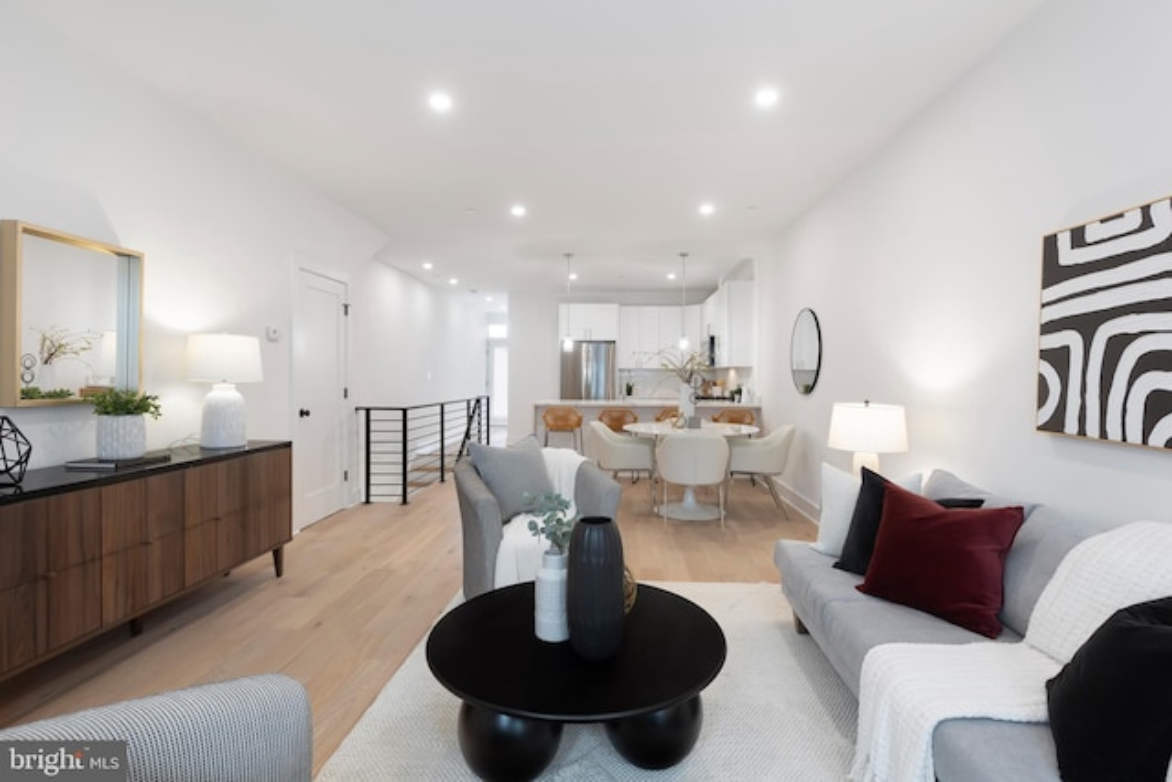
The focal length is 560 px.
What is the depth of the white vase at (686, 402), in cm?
526.6
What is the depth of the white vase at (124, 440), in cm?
258.6
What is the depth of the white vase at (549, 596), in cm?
177.3
